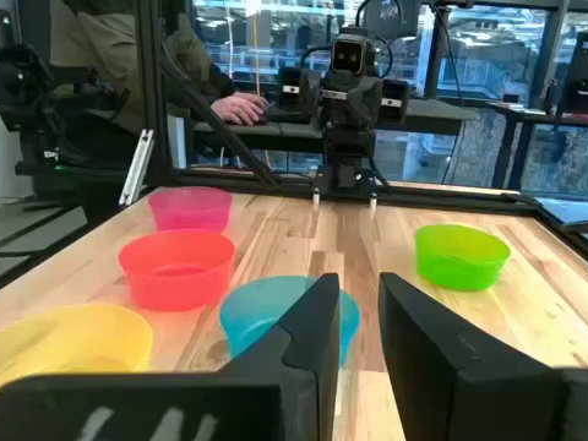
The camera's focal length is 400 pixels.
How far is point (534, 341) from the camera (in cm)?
40.0
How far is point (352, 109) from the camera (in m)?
0.53
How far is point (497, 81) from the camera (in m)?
3.26
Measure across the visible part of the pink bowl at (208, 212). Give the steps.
Physical size ≈ 11.9 cm
Opposite edges: (152, 209), (229, 209)
Size in pixels = 229 - 152 = 77 px
